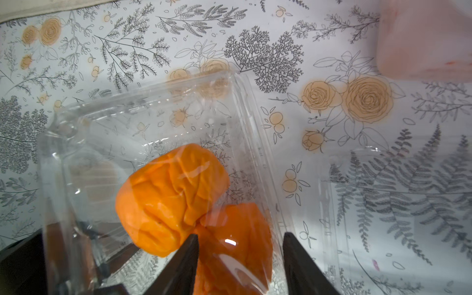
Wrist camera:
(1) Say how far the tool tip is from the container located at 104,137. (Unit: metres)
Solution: around 0.21 metres
